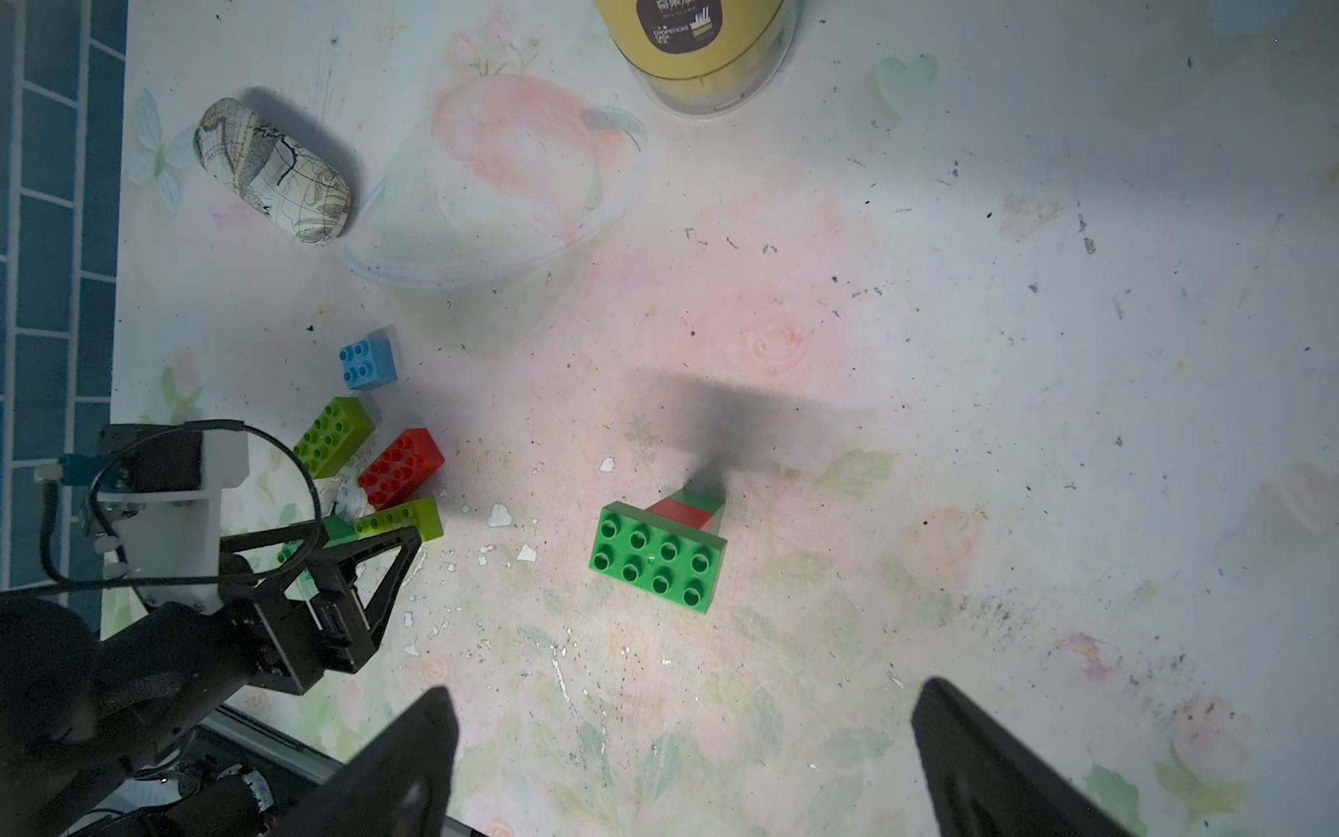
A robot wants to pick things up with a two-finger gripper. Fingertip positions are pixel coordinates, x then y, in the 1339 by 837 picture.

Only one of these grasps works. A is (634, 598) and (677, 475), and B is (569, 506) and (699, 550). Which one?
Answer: A

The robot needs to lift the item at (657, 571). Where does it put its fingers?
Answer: [[649, 614], [685, 469]]

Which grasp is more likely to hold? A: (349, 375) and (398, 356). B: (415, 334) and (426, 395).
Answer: A

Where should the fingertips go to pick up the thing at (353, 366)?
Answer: [[339, 378], [410, 354]]

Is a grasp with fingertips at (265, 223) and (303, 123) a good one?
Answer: Yes

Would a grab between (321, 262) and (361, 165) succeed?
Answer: No

